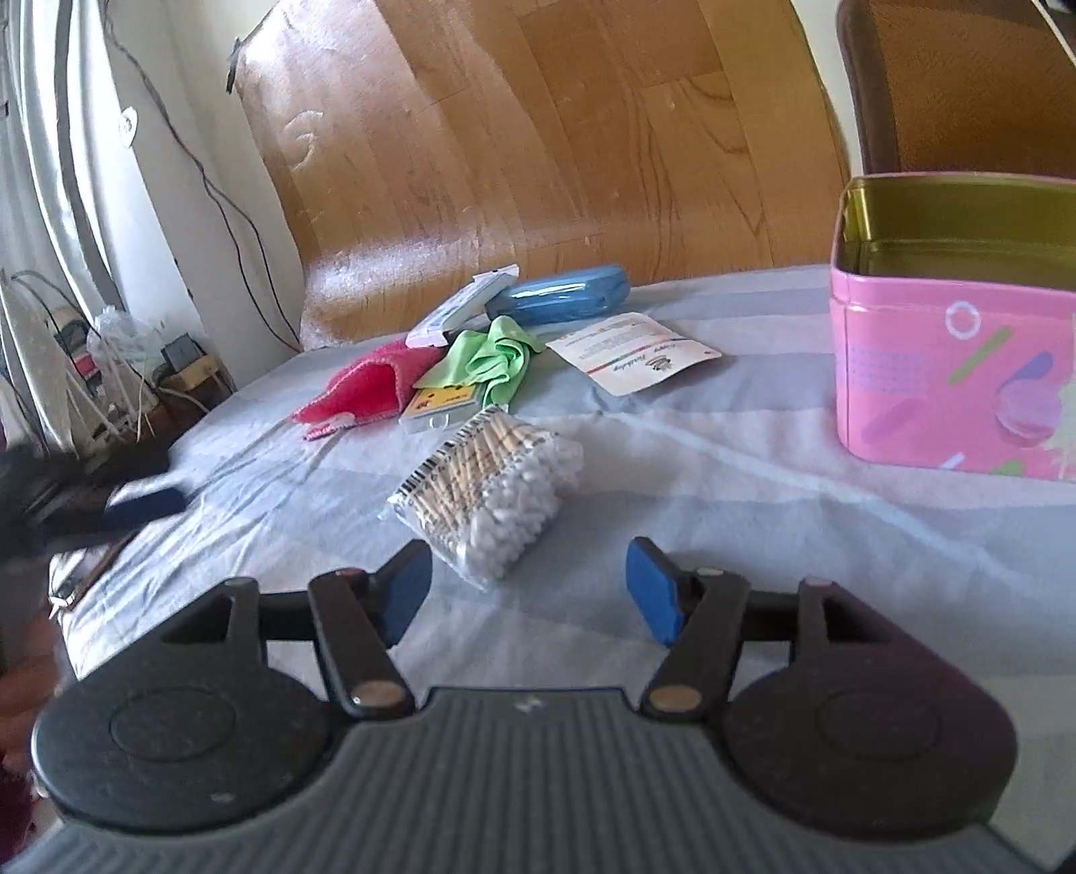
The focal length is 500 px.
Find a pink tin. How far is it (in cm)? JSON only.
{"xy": [935, 380], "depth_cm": 12.1}
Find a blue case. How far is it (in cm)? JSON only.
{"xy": [588, 292], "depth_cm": 36.2}
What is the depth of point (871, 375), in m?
0.137
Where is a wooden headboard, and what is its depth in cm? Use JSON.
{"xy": [435, 144], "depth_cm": 44.0}
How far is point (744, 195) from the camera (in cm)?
35.3
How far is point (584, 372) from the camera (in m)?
0.292
